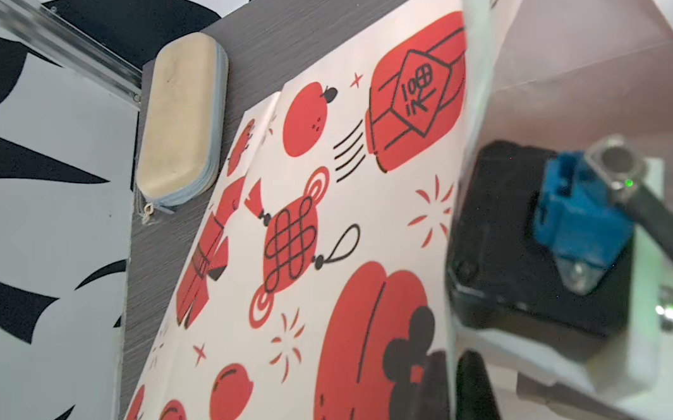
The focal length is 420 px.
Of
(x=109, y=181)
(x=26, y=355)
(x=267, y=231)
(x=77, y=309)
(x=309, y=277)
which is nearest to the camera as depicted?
(x=309, y=277)

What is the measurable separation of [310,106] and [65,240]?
0.40 m

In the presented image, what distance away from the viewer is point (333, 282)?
6.81 inches

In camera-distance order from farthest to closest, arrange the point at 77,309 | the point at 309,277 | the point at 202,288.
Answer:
the point at 77,309 → the point at 202,288 → the point at 309,277

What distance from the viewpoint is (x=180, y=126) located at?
0.46m

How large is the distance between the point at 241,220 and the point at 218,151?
0.21 m

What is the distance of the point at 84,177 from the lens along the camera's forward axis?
0.58 m

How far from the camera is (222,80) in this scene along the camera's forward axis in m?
0.49

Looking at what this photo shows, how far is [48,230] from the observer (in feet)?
1.72

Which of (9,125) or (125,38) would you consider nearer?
(9,125)

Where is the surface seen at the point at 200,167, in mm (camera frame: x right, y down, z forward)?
(-120, -41, 441)

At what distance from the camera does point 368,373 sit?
0.475ft

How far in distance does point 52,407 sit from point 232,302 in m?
0.31

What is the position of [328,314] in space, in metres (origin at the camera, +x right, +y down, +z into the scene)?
(0.000, 0.035, 0.170)

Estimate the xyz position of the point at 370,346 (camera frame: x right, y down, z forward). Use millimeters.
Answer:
(13, 40, 147)

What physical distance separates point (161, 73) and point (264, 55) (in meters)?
0.10

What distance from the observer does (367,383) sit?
145mm

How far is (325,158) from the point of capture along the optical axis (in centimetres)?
21.1

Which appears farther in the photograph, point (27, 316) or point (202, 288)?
point (27, 316)

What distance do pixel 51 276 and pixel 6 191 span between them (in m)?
0.09

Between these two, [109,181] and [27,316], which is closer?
[27,316]

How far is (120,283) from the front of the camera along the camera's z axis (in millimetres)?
565

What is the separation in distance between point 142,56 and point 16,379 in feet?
1.24
